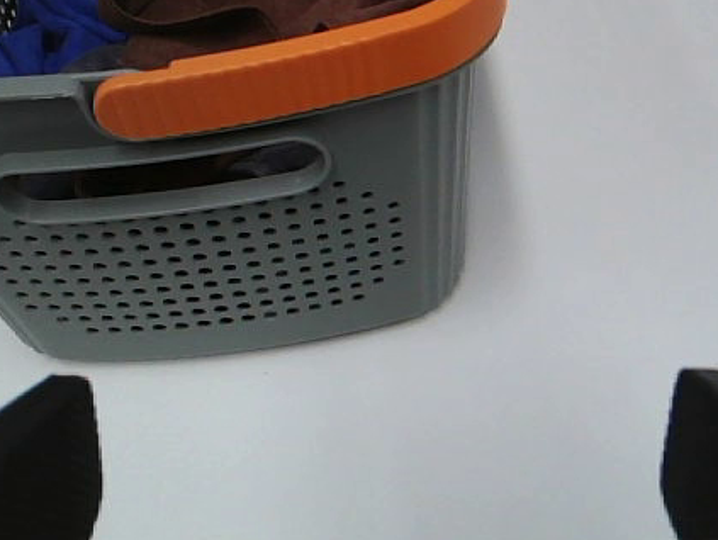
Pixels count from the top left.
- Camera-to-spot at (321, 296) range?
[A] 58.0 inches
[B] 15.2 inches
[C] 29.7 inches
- [B] 15.2 inches
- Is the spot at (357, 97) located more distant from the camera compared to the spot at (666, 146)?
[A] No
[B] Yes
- [A] No
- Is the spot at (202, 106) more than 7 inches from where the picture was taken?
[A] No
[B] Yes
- [B] Yes
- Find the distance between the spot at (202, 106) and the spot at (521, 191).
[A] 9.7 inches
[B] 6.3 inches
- [A] 9.7 inches
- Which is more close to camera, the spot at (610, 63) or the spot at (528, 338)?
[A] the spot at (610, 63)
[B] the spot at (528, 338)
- [B] the spot at (528, 338)
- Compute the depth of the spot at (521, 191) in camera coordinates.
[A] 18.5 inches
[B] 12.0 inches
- [A] 18.5 inches
